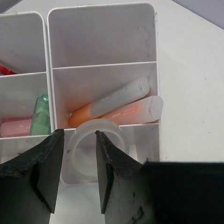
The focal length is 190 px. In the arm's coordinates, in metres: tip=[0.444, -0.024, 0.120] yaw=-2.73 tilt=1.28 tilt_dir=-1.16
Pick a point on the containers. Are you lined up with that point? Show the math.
Containers: at (49, 70)
Spot straight below the gripper: (79, 139)
Gap right in the picture ≈ -0.026 m
Gap up in the picture ≈ 0.052 m
Picture right, in the arm's axes = (cos(yaw), sin(yaw)) = (cos(-2.73), sin(-2.73)) = (-0.916, -0.400)
Picture up, in the arm's axes = (-sin(yaw), cos(yaw)) = (0.400, -0.916)
Move = gap right * picture right + gap up * picture up = -0.026 * (-0.916, -0.400) + 0.052 * (0.400, -0.916) = (0.045, -0.037) m
New position = tip + move = (0.444, -0.024) + (0.045, -0.037) = (0.489, -0.061) m
Length of the move = sqrt(0.045^2 + (-0.037)^2) = 0.058 m
Lined up (within 0.02 m)? 0.058 >= 0.02, so no
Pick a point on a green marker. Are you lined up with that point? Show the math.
Green marker: at (41, 118)
Spot straight below the gripper: (79, 139)
Gap right in the picture ≈ -0.043 m
Gap up in the picture ≈ 0.032 m
Picture right, in the arm's axes = (cos(yaw), sin(yaw)) = (cos(-2.73), sin(-2.73)) = (-0.916, -0.400)
Picture up, in the arm's axes = (-sin(yaw), cos(yaw)) = (0.400, -0.916)
Move = gap right * picture right + gap up * picture up = -0.043 * (-0.916, -0.400) + 0.032 * (0.400, -0.916) = (0.052, -0.012) m
New position = tip + move = (0.444, -0.024) + (0.052, -0.012) = (0.496, -0.036) m
Length of the move = sqrt(0.052^2 + (-0.012)^2) = 0.053 m
Lined up (within 0.02 m)? 0.053 >= 0.02, so no
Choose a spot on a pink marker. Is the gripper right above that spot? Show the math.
Pink marker: at (16, 127)
Spot straight below the gripper: (79, 139)
Gap right in the picture ≈ -0.087 m
Gap up in the picture ≈ 0.036 m
Picture right, in the arm's axes = (cos(yaw), sin(yaw)) = (cos(-2.73), sin(-2.73)) = (-0.916, -0.400)
Picture up, in the arm's axes = (-sin(yaw), cos(yaw)) = (0.400, -0.916)
Move = gap right * picture right + gap up * picture up = -0.087 * (-0.916, -0.400) + 0.036 * (0.400, -0.916) = (0.094, 0.002) m
New position = tip + move = (0.444, -0.024) + (0.094, 0.002) = (0.538, -0.022) m
Length of the move = sqrt(0.094^2 + 0.002^2) = 0.094 m
Lined up (within 0.02 m)? 0.094 >= 0.02, so no
